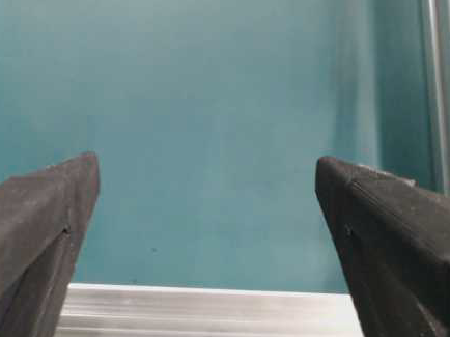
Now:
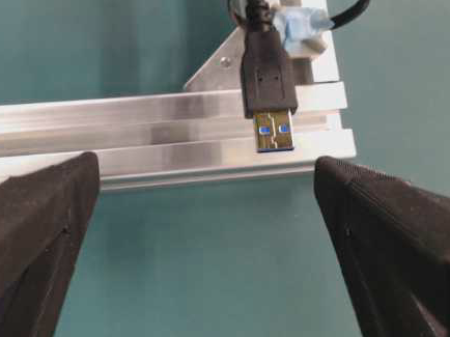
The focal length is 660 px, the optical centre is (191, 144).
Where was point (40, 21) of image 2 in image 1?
[238, 182]
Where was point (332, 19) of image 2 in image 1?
out of view
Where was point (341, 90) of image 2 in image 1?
out of view
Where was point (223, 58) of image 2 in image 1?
hidden
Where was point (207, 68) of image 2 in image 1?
hidden
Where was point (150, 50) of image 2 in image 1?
hidden
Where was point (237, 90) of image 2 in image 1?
hidden
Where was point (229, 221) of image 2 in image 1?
out of view
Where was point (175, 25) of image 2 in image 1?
hidden
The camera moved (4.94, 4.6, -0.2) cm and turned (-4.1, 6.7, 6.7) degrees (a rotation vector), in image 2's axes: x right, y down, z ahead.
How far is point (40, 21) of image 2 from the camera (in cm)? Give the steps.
In image 1: (238, 182)
Lens distortion: small
With the camera's turn undone = (238, 182) rotated by (4.1, -6.7, -6.7) degrees = (162, 134)
Disparity in x = 162 - 40 = 122 px
Pixels from centre = 162 - 191 = -29 px
Depth = (focal length * move right - pixels from centre * move ahead) / disparity = (660 * 4.94 - (-29) * (-0.2)) / 122 = (3260.4 - 5.8) / 122 = 3254.6 / 122 = 26.7 cm
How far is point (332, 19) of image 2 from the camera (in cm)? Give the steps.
In image 1: out of view, so can't triangulate
Estimated depth ~ 24.3 cm
